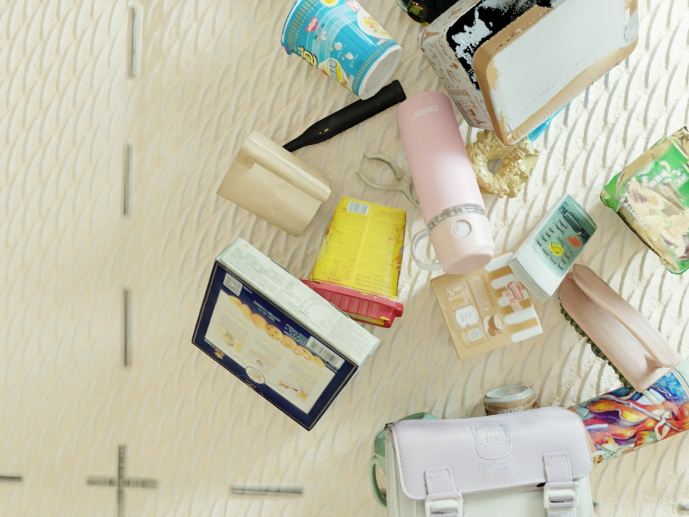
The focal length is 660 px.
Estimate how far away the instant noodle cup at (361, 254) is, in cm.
73.8
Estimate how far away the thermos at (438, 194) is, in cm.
70.9
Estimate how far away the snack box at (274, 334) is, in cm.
72.0
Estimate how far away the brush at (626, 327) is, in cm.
71.0
